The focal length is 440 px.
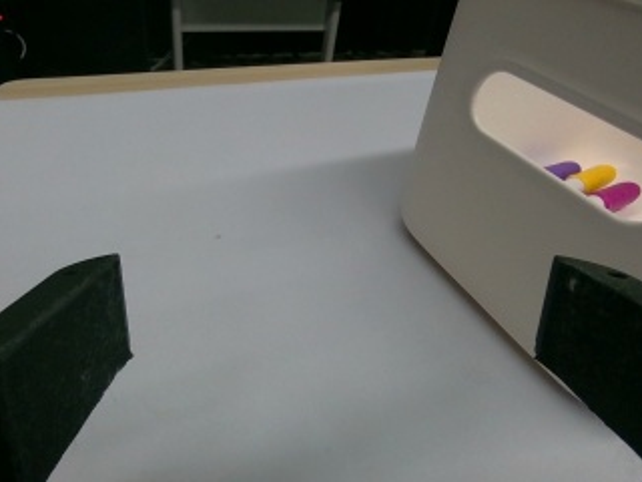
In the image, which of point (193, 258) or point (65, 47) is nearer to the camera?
point (193, 258)

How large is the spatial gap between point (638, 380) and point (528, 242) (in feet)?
0.42

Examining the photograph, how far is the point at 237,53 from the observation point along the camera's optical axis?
2.22m

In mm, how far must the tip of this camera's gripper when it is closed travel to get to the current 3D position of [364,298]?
125

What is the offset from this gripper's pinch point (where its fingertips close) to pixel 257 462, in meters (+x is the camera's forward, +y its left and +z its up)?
(0.051, 0.026, -0.077)

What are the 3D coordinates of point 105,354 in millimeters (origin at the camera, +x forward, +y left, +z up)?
(81, 41, -22)

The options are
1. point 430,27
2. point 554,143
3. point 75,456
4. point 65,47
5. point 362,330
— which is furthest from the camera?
point 430,27

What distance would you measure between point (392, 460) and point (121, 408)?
111 mm

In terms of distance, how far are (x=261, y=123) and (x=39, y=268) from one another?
0.682 ft

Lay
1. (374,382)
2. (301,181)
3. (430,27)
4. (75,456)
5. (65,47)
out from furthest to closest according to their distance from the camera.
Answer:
(430,27)
(65,47)
(301,181)
(374,382)
(75,456)

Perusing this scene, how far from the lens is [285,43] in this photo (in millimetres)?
2285

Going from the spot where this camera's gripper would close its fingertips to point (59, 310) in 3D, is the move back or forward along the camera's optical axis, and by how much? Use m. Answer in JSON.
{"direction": "back", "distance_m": 0.049}

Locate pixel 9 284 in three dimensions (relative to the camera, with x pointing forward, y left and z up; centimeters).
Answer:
(20.5, 15.4, -2.1)

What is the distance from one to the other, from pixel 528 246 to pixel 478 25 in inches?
3.81

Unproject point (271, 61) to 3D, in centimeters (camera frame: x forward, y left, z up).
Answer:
(226.0, 26.0, 93.9)

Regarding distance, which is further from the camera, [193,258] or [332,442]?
[193,258]

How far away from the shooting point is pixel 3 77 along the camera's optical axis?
133.3 cm

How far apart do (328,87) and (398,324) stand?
285 millimetres

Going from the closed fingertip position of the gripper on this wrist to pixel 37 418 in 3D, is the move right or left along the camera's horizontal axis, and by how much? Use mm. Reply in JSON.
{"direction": "left", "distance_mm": 42}

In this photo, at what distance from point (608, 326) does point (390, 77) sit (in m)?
0.44

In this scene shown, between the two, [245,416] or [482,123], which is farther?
[482,123]

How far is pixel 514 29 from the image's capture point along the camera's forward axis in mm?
174

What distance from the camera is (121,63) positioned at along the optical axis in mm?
1635

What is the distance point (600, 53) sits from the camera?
15.0cm

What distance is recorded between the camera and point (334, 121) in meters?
0.38

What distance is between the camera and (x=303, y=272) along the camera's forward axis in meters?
0.24

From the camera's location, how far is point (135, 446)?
0.16 m
